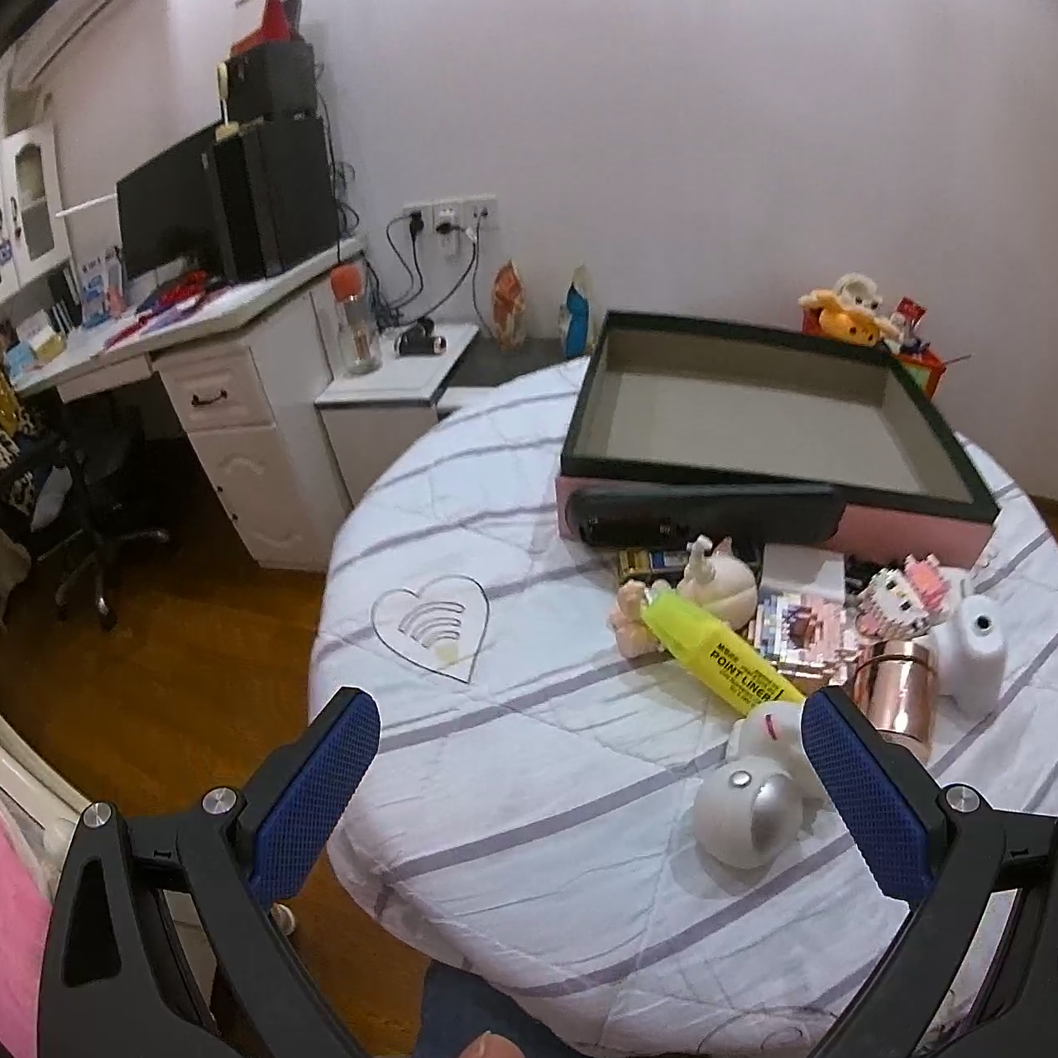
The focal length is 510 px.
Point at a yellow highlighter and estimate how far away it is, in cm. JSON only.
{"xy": [729, 666], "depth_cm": 21.2}
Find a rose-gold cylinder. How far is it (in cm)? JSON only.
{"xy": [894, 688], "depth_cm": 18.9}
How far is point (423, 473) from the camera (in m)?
0.344
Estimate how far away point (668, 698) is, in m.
0.228
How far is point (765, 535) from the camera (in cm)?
26.7
